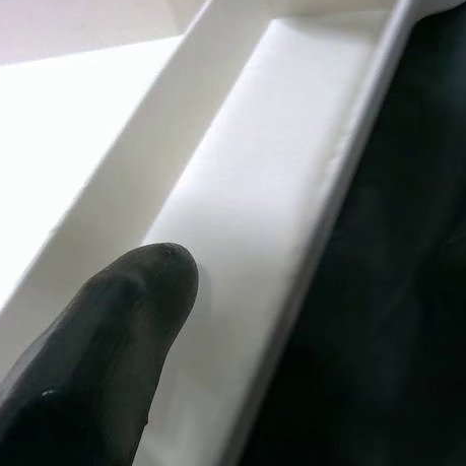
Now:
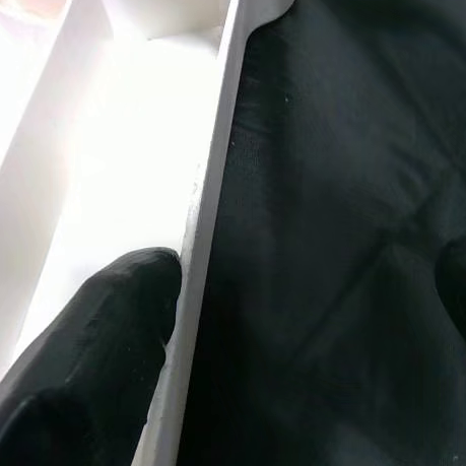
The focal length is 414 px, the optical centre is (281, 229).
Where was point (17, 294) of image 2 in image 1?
[142, 236]
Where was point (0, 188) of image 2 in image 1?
[129, 129]
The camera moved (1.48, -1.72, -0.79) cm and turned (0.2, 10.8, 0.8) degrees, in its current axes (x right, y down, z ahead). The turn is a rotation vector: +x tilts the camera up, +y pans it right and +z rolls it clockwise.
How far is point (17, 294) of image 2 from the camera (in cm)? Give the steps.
Match in image 1: (142, 236)
Lens distortion: small
Without the rotation = (142, 236) rotated by (-0.2, -10.8, -0.8) degrees = (48, 241)
Shift in y = 241 - 294 = -53 px
Pixels from centre = 241 - 229 = 12 px
Depth = (focal length * move down - pixels from centre * move ahead) / shift = (414 * (-1.72) - 12 * (-0.79)) / (-53) = (-712.08 - (-9.48)) / (-53) = -702.6 / (-53) = 13.3 cm
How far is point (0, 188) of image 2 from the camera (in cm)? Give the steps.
Match in image 1: (129, 129)
Lens distortion: small
Without the rotation = (129, 129) rotated by (-0.2, -10.8, -0.8) degrees = (31, 124)
Shift in y = 124 - 188 = -64 px
Pixels from centre = 124 - 229 = -105 px
Depth = (focal length * move down - pixels from centre * move ahead) / shift = (414 * (-1.72) - (-105) * (-0.79)) / (-64) = (-712.08 - 82.95) / (-64) = -795.03 / (-64) = 12.4 cm
